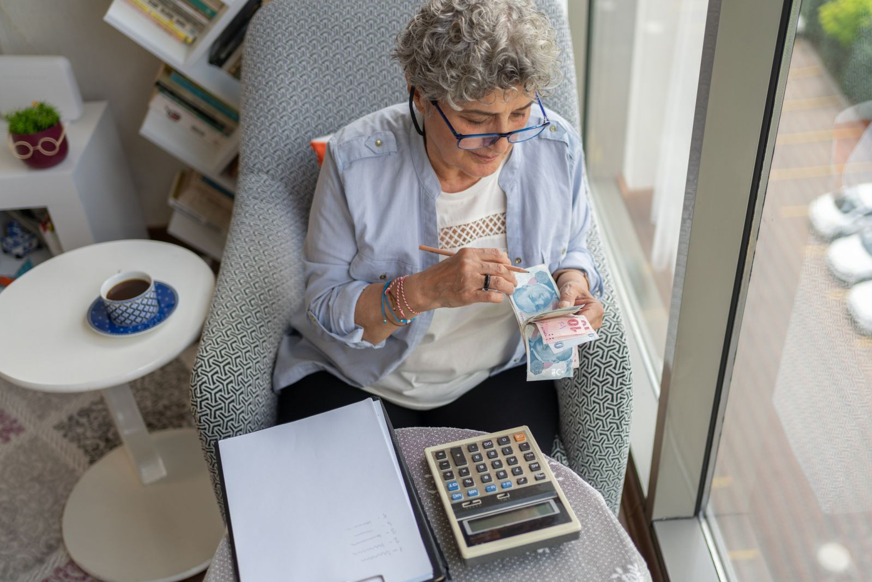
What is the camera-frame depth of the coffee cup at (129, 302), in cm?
150.4
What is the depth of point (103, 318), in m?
1.534
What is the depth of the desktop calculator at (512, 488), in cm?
97.6
